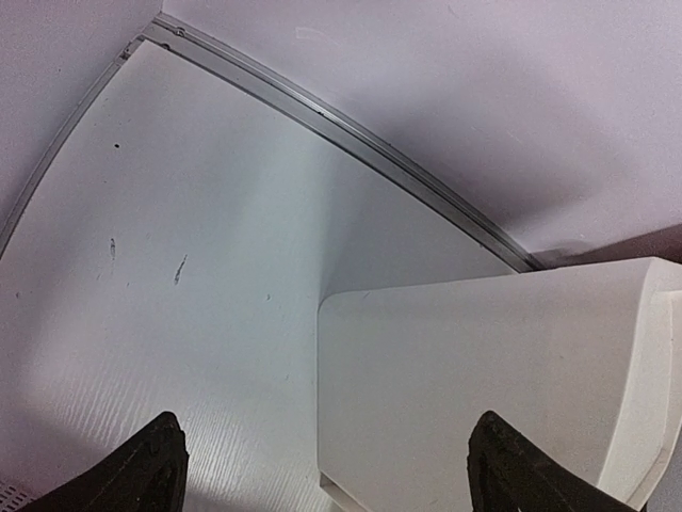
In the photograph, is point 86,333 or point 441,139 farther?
point 441,139

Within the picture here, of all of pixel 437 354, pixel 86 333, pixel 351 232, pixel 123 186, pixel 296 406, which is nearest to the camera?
pixel 437 354

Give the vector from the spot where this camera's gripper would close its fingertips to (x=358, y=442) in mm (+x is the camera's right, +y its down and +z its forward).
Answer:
(21, 95, 162)

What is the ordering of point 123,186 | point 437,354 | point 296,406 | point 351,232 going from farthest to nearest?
point 351,232
point 296,406
point 123,186
point 437,354

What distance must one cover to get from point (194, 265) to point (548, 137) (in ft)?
1.210

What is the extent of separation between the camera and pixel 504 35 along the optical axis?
0.798 ft

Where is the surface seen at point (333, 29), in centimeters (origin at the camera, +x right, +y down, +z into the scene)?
(0.1, -20.7, 29.9)

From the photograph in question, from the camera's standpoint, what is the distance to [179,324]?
0.923 feet

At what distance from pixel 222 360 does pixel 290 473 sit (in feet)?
0.425

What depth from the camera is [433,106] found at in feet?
1.149

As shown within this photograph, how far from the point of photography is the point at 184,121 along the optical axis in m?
0.309

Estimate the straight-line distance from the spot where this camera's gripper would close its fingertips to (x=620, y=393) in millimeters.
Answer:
105

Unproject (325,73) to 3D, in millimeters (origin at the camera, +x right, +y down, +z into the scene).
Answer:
(-7, -187, 354)

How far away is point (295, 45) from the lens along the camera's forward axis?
33.0cm

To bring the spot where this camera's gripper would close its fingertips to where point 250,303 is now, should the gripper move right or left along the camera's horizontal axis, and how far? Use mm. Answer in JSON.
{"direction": "left", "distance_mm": 70}

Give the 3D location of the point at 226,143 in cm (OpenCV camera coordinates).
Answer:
(-10.0, -10.1, 32.4)

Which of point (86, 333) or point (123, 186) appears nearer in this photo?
point (86, 333)

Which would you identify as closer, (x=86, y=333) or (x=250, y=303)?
(x=86, y=333)

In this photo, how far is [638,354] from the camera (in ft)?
0.315

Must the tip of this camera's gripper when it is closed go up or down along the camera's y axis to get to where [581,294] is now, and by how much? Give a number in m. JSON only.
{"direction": "up", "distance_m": 0.035}

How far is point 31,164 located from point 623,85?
0.521 m

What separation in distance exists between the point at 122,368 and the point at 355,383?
19.0 centimetres

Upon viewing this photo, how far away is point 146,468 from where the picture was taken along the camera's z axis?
0.228ft

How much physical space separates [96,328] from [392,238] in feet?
0.998

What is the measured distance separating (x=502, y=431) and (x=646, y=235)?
0.507m

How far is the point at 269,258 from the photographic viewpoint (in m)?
0.326

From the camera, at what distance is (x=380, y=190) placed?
0.396 metres
